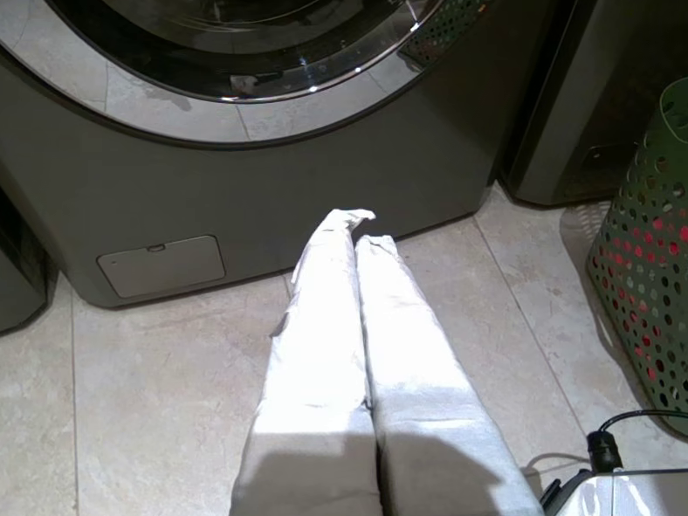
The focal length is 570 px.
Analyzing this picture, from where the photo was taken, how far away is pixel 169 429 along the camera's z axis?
74.6 cm

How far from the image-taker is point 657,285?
0.72 metres

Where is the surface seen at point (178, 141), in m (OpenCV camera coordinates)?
(-0.179, -0.125, 0.600)

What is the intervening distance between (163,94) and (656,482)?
0.57m

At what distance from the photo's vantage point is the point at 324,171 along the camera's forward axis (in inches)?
28.51

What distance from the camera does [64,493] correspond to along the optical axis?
2.272ft

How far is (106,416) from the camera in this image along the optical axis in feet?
2.47

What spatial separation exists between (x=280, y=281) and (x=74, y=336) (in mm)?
321

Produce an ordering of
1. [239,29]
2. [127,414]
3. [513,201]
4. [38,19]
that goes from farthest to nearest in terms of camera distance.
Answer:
[513,201], [127,414], [239,29], [38,19]

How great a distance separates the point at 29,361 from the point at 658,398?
0.87m

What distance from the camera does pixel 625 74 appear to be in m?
0.76

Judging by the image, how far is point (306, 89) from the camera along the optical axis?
605 millimetres

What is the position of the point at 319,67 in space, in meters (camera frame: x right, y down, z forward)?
(-0.028, -0.202, 0.609)

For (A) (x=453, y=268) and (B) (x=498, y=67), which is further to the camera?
(A) (x=453, y=268)

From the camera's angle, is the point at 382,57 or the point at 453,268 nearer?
the point at 382,57

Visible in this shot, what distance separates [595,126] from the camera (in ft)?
2.71

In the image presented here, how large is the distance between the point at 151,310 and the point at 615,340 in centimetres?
68.6

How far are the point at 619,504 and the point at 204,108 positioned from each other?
53.5cm

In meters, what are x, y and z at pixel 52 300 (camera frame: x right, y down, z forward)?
(-0.455, 0.066, 0.849)

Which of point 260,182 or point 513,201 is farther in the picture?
point 513,201

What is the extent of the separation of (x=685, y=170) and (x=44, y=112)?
66.3cm

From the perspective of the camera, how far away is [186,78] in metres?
0.56

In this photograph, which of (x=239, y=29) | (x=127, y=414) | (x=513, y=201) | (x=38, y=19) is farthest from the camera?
(x=513, y=201)
